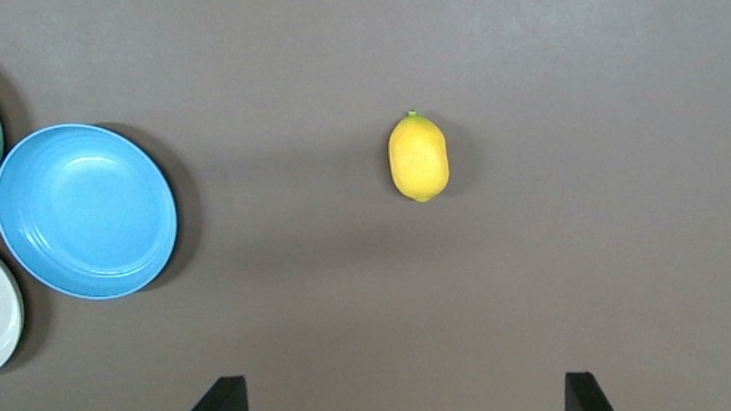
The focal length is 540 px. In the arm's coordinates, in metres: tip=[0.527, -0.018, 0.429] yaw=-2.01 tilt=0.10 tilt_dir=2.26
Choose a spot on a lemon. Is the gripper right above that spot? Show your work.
Lemon: pixel (418, 159)
Where the gripper would land: (444, 165)
Error right in the image ≈ -0.026 m
Error up in the image ≈ 0.008 m
Image right, in the arm's axes = (cos(yaw), sin(yaw)) = (cos(-2.01), sin(-2.01)) = (-0.425, -0.905)
Image up, in the arm's axes = (-sin(yaw), cos(yaw)) = (0.905, -0.425)
Move = error right × image right + error up × image up = -0.026 × (-0.425, -0.905) + 0.008 × (0.905, -0.425) = (0.018, 0.020) m
New position = tip + move = (0.527, -0.018) + (0.018, 0.020) = (0.545, 0.002) m
Distance to move = √(0.018² + 0.020²) = 0.027 m
Lined up (within 0.02 m)? 0.027 ≥ 0.02, so no
